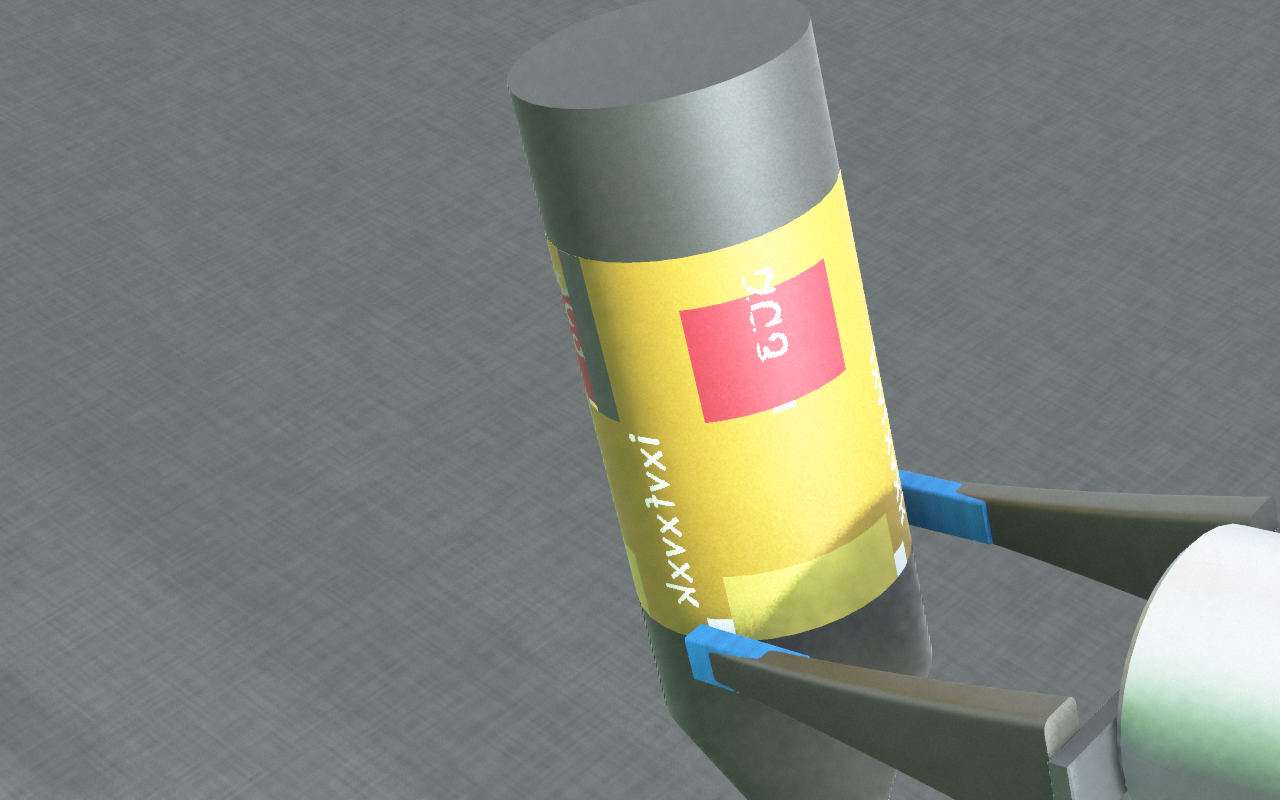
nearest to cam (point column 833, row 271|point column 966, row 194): Point column 833, row 271.
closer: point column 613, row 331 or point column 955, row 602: Point column 613, row 331.
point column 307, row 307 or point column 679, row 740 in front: Point column 679, row 740.
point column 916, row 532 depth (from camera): 4 feet.
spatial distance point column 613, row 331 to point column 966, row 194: 3 feet.
